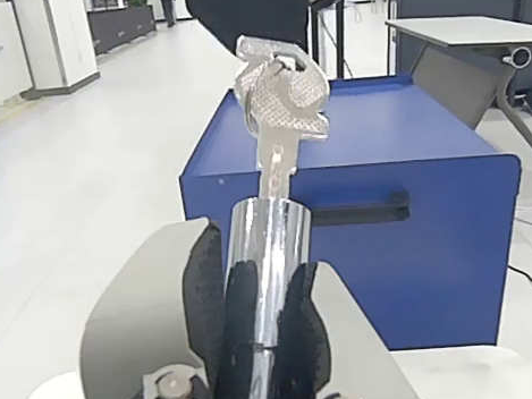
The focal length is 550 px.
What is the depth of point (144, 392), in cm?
8.5
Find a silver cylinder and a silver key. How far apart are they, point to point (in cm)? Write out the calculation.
Silver cylinder: pixel (271, 230), depth: about 11.9 cm
Silver key: pixel (280, 90), depth: about 14.1 cm
Gap in the image plane: about 3.9 cm
Depth gap = 14.1 - 11.9 = 2.2 cm
Distance = sqrt(gap in the image plane^2 + depth gap^2) = sqrt(3.9^2 + 2.2^2) = 4.5 cm
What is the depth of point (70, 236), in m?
2.636
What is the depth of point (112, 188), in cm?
320.6
